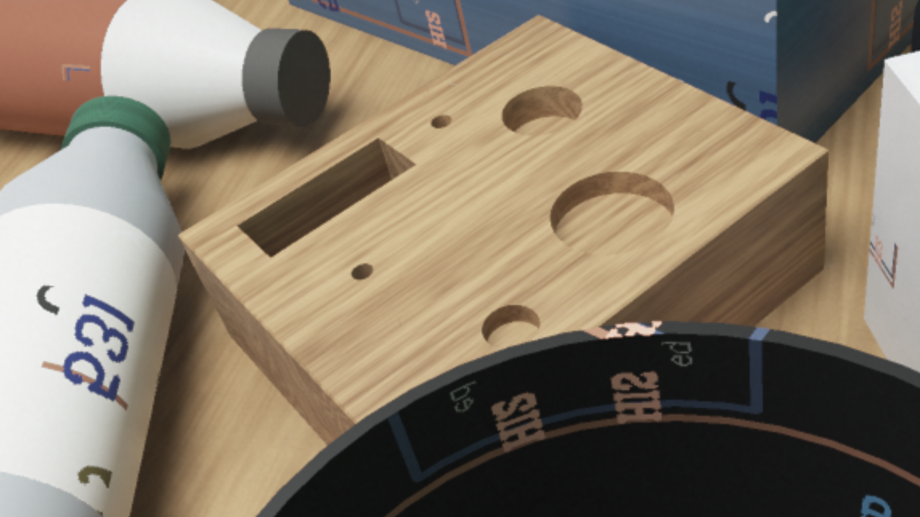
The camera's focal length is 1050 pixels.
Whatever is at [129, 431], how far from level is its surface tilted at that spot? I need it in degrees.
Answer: 90
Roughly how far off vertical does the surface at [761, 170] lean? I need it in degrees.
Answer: 90
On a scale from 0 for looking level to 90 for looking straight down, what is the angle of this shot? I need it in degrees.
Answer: 43
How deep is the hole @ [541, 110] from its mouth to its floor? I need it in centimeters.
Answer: 1.0
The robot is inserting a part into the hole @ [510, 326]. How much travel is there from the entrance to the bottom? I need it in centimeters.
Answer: 0.5
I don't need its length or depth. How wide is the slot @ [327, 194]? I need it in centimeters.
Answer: 1.7
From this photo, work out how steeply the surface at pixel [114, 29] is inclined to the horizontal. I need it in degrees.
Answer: 26
